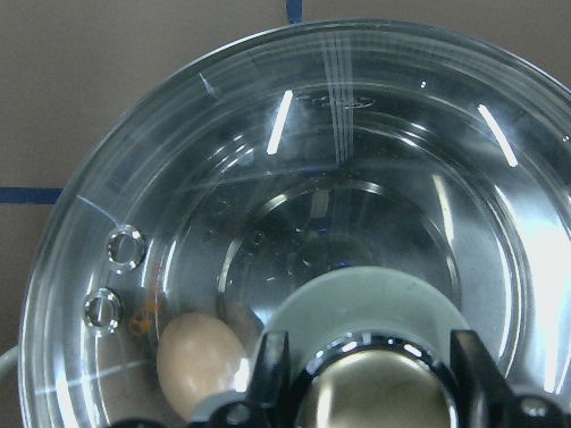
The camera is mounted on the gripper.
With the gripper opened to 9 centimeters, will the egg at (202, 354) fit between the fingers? yes
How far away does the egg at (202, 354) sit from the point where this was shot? 264 millimeters
